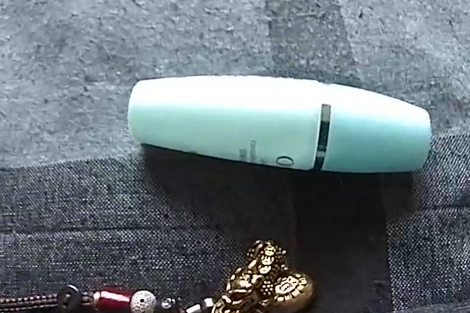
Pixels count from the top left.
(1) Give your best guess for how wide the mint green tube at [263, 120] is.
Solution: Approximately 25 mm
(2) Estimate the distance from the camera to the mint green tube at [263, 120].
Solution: Approximately 109 mm
